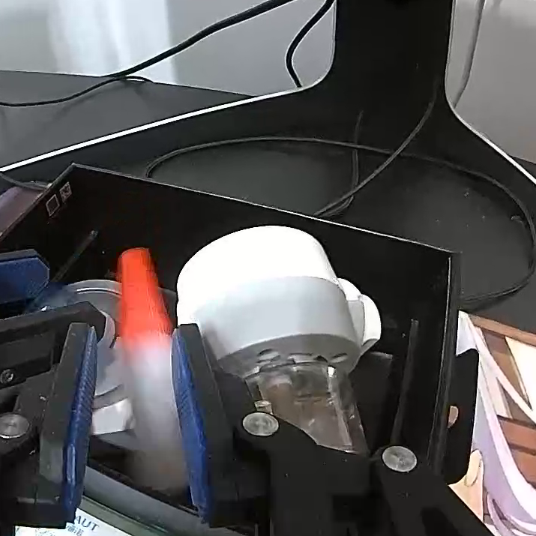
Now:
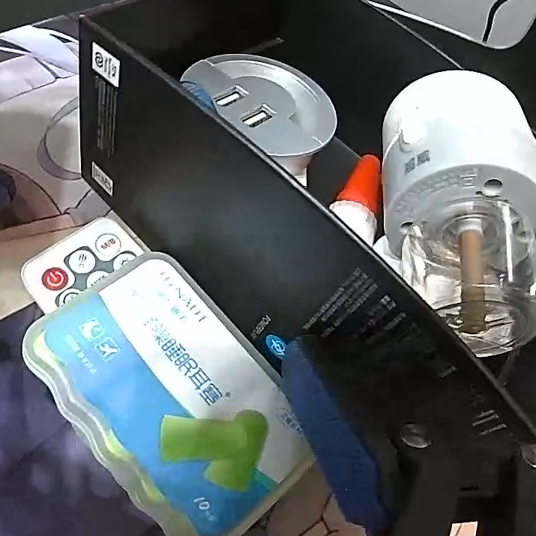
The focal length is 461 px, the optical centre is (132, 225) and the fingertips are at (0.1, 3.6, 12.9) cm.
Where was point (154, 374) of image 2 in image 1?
out of view
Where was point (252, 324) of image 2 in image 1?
[132, 515]
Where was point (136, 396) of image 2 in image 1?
out of view
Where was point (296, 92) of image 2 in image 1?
[107, 304]
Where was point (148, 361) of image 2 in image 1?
out of view
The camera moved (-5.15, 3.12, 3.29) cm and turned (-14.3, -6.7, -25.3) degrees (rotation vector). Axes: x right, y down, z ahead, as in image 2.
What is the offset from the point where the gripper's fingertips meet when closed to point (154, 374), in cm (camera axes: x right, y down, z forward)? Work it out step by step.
In image 1: out of view, so can't triangulate
Depth by eye ≈ 11.4 cm
Right of the camera = (x - centre x) * depth / focal length = (154 - 132) * 11.4 / 461 = 0.5 cm
Down from the camera = (y - centre y) * depth / focal length = (374 - 225) * 11.4 / 461 = 3.7 cm
Offset = (right, down, depth) - fingertips = (0.5, 3.7, 11.4) - (0.1, 3.6, 12.9) = (0.4, 0.1, -1.5) cm
Would the fingertips close on that exact spot? yes
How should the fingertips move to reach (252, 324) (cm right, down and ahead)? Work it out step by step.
In image 1: (132, 515)
Lens distortion: too large to triangulate
Depth by eye ≈ 13.3 cm
Right of the camera ≈ 3.6 cm
Down from the camera ≈ 3.0 cm
Offset = (right, down, depth) - fingertips = (3.6, 3.0, 13.3) - (0.1, 3.6, 12.9) = (3.5, -0.6, 0.4) cm
Would the fingertips close on that exact spot? maybe
